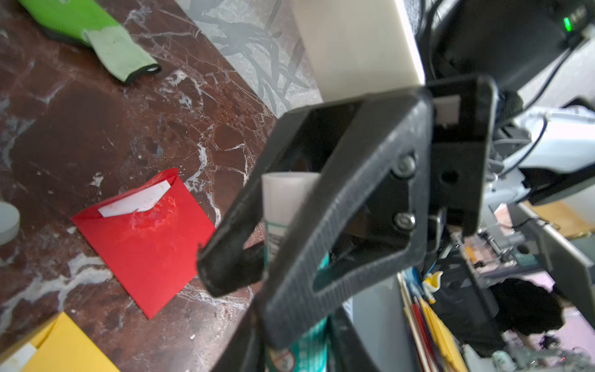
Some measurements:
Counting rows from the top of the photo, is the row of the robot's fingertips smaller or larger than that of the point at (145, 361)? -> smaller
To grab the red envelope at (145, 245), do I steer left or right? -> left
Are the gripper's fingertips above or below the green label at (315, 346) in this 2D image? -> above
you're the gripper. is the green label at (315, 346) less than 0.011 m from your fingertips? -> no
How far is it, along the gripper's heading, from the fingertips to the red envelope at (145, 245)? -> 10.3 cm
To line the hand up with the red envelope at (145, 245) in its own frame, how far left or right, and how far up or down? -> left: 15.5 cm, down: 6.1 cm
